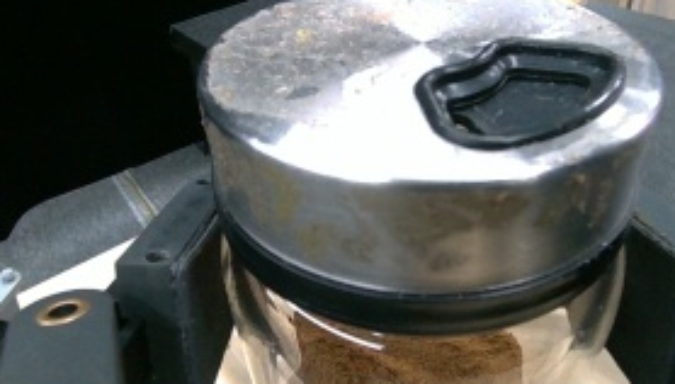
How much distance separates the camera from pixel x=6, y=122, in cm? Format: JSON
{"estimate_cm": 113.7}

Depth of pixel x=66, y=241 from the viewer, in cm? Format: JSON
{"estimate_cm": 144.2}

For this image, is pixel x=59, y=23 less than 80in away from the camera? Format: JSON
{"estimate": true}

